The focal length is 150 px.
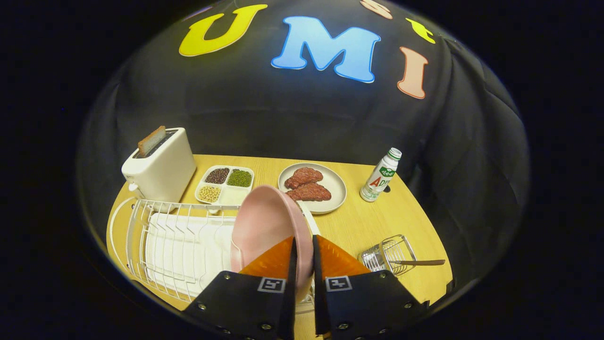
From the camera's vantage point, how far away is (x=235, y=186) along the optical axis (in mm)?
375

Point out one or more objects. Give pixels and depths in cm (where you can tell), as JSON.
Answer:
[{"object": "small white bottle", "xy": [380, 175], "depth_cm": 38.8}, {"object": "brown spoon", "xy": [417, 262]}, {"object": "white wire dish rack", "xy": [174, 241]}, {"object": "pink plate", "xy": [264, 222], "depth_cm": 20.8}, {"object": "small wire basket", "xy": [384, 255]}, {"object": "wooden table", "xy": [368, 222], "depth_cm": 38.8}]

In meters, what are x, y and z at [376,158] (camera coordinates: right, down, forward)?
(0.325, -0.093, 0.657)

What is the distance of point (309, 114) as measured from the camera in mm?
485

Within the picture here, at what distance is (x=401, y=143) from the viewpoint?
0.61 m

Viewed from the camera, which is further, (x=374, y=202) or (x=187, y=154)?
(x=374, y=202)

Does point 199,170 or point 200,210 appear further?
point 199,170

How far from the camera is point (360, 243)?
1.065 feet

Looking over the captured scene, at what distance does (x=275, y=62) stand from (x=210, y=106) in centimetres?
26.3

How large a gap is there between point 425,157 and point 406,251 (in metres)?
0.63

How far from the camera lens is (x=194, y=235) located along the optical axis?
0.800ft

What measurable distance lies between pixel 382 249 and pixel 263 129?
0.52 meters

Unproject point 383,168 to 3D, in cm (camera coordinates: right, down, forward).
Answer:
(20.4, -2.3, 37.4)

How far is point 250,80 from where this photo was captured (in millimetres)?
365

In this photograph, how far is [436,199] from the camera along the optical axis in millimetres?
586

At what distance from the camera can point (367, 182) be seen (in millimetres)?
438

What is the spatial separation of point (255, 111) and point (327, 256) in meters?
0.50
